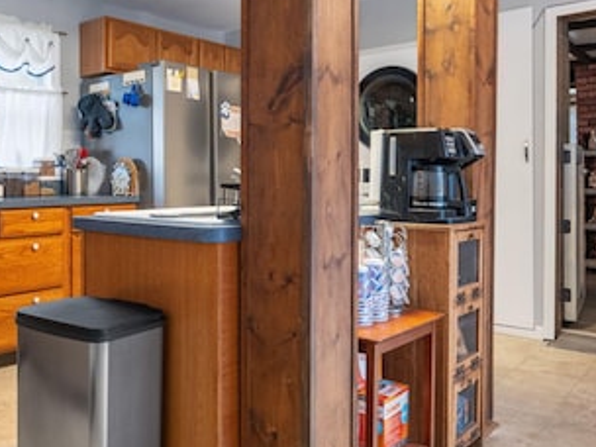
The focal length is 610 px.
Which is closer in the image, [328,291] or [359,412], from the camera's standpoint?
[328,291]

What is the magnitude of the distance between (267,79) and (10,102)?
2873 mm

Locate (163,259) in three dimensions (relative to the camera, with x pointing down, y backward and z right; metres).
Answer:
(0.10, -1.69, -0.38)

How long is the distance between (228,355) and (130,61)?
10.1ft

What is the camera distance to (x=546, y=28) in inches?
159

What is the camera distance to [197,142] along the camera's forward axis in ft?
13.2

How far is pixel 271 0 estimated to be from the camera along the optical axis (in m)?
1.53

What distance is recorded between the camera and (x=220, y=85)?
420 centimetres

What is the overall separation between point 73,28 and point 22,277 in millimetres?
1958

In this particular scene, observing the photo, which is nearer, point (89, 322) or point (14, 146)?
point (89, 322)

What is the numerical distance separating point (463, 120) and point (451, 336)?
32.9 inches

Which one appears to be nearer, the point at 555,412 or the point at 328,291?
the point at 328,291

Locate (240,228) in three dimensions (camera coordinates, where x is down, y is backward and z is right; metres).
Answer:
(0.01, -1.65, -0.16)

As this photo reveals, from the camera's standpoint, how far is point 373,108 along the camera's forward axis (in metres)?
4.83

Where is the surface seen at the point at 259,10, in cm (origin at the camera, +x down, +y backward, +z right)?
(-56, -156, -10)

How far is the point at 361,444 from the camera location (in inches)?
78.3

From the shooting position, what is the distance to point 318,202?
154 cm

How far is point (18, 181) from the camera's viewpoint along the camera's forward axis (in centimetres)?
357

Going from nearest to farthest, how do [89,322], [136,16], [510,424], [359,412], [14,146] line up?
[89,322] → [359,412] → [510,424] → [14,146] → [136,16]

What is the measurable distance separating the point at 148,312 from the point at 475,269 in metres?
1.32

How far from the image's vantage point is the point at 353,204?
1.71 metres

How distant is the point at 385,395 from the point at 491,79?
1338 mm

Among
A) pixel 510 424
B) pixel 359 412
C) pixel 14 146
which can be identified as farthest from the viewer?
pixel 14 146
